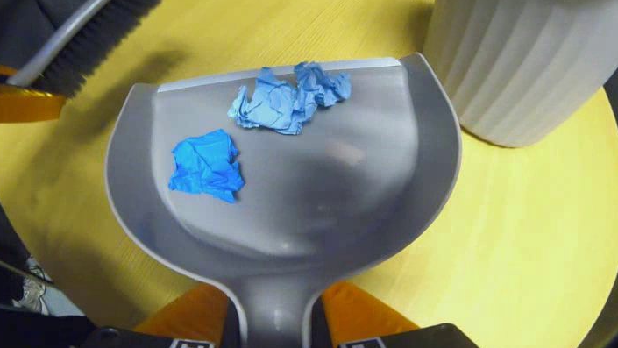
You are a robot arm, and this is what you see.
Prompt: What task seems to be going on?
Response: Cleaning up crumpled blue paper

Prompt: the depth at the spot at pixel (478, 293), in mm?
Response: 171 millimeters

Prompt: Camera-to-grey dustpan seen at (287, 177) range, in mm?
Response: 173 millimeters

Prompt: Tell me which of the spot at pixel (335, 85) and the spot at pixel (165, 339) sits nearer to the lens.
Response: the spot at pixel (165, 339)

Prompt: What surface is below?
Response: A yellowish wooden tabletop

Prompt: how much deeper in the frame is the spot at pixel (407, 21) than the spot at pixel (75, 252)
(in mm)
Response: 129 millimeters

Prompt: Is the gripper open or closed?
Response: Closed on a handle

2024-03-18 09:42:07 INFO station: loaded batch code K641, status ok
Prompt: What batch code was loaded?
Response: The batch code loaded was K641.

